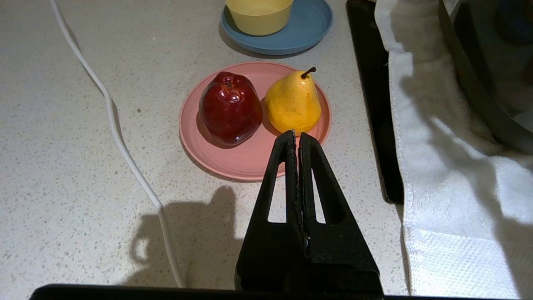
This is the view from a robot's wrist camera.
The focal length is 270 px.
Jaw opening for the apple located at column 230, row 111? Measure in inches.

Approx. 2.8 inches

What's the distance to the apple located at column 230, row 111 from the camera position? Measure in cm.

Approx. 30.3 centimetres

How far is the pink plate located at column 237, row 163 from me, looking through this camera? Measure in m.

Approx. 0.350 metres

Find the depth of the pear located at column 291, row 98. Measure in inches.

Approx. 12.4 inches

